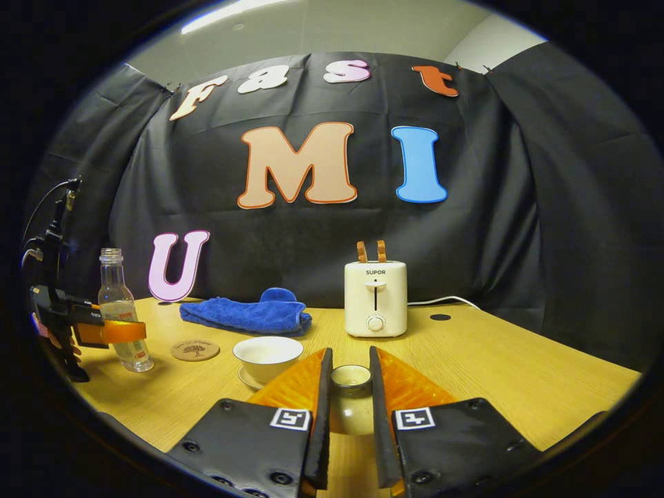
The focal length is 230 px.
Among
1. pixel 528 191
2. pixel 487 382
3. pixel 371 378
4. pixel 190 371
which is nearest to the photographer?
pixel 371 378

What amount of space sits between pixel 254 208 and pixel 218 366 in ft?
1.783

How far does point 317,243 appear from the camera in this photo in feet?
2.196

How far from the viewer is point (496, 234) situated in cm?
54.7

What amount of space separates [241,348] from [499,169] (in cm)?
87.4

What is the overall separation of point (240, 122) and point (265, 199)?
0.402 m

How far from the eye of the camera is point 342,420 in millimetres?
80

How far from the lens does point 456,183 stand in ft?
1.969

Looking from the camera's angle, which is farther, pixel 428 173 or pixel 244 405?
pixel 428 173

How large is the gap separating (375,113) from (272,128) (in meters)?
0.369

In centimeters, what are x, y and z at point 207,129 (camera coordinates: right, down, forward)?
(-52.6, -55.2, 68.2)

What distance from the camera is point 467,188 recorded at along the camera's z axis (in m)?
0.582

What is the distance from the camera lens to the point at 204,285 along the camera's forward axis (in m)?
0.706

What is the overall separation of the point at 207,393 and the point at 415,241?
0.643 m

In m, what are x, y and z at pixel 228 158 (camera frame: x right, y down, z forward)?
(-0.378, -0.364, 0.673)

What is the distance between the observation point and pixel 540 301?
448mm

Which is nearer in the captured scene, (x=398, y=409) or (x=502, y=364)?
(x=398, y=409)

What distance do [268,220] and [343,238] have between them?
0.813 feet

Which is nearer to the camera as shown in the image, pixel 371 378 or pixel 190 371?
pixel 371 378

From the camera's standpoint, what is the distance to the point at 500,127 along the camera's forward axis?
21.30 inches

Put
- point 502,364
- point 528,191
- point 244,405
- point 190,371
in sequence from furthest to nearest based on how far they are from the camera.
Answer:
point 528,191 > point 190,371 > point 502,364 > point 244,405

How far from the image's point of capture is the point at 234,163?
2.203ft

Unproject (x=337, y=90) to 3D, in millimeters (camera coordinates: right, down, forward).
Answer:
(-1, -701, 658)
